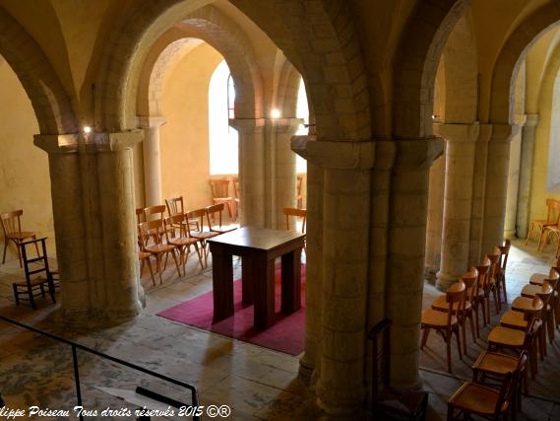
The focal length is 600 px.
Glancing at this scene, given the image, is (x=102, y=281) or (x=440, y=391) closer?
(x=440, y=391)

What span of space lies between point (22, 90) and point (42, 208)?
225 cm

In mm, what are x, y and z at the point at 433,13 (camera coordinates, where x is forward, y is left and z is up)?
(4712, -1221, 1565)

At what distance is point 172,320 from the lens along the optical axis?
7.72 meters

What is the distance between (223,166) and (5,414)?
10.4 meters

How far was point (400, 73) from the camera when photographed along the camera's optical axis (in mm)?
4803

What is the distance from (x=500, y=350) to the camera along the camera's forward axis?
636 centimetres

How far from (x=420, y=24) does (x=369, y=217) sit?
5.24ft

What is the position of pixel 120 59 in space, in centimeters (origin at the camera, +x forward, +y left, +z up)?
(701, 187, 176)

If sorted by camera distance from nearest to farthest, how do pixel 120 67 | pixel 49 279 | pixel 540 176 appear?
pixel 120 67, pixel 49 279, pixel 540 176

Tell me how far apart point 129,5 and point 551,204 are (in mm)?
8549

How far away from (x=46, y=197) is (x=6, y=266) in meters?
1.62

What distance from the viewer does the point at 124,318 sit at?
7.72 m

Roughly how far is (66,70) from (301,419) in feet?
15.5

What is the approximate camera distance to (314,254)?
542 centimetres

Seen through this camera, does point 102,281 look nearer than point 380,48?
No

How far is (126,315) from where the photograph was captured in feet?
25.4

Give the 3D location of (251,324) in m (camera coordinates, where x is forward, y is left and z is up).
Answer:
(7.53, 0.36, -1.44)

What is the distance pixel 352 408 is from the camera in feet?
16.5

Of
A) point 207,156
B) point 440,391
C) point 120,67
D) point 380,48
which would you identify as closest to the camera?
point 380,48

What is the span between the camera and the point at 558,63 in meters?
11.0

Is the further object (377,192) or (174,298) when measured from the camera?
(174,298)

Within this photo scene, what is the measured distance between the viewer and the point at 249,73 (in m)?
10.3
